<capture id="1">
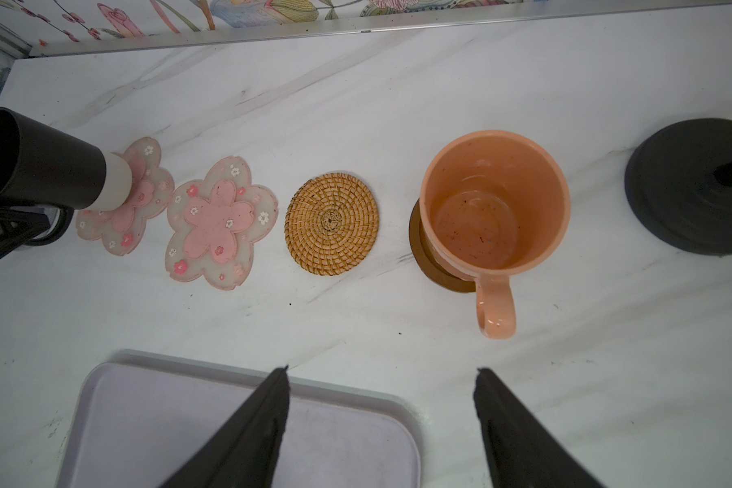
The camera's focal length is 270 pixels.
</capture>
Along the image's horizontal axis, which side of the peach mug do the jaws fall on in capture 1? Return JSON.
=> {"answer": "left"}
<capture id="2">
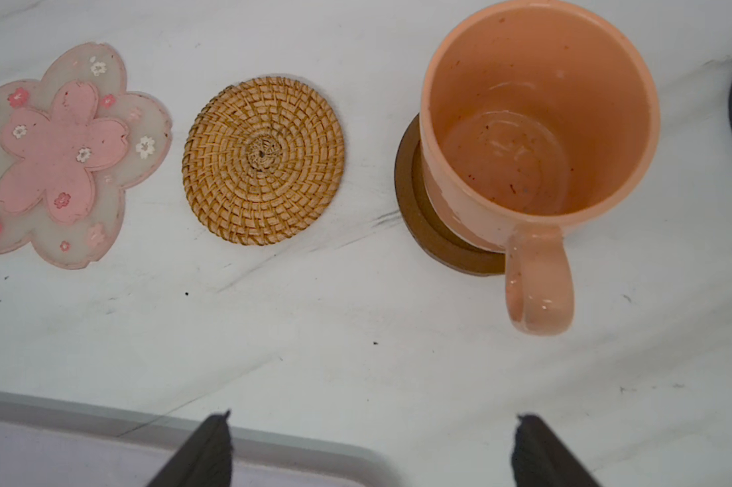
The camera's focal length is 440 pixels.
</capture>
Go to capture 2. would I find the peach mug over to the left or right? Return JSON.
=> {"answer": "right"}
